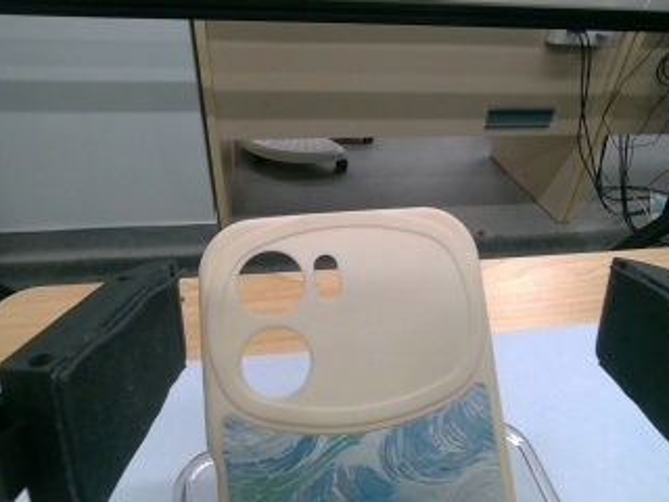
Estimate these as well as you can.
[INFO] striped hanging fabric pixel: no striped hanging fabric in view
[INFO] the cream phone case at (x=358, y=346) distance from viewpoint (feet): 0.4
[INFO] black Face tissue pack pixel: no black Face tissue pack in this image
